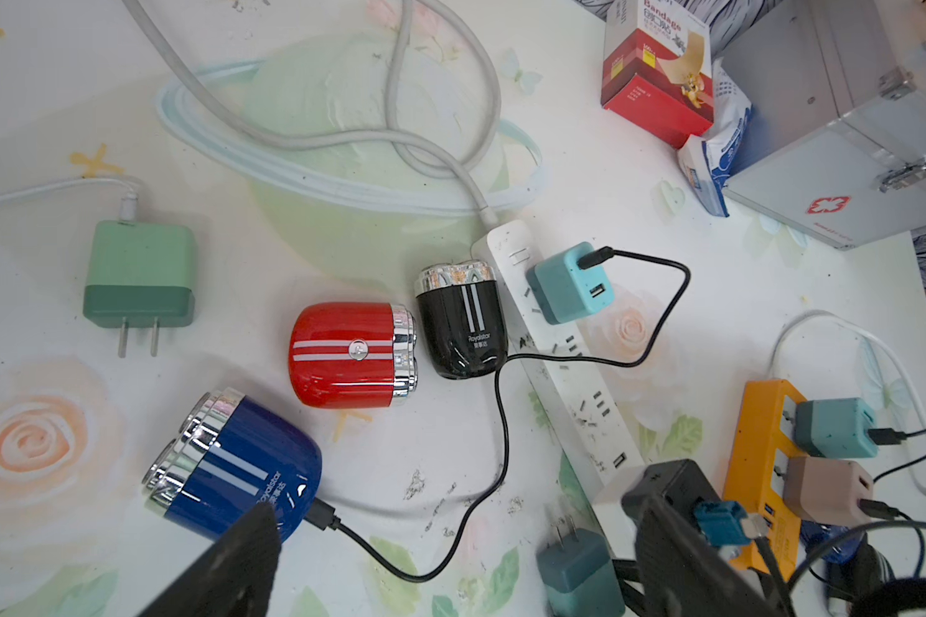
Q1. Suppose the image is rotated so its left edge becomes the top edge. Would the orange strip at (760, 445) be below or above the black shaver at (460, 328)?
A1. below

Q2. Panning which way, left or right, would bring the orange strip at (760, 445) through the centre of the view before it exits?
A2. right

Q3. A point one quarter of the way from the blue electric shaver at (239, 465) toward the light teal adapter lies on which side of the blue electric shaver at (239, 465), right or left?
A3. right

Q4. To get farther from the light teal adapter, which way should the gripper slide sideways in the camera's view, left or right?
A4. left

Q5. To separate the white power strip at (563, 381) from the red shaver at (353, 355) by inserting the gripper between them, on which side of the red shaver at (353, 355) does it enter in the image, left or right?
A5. right

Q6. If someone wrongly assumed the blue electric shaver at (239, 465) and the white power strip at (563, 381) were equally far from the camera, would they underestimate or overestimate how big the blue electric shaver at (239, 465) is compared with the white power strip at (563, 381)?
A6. overestimate

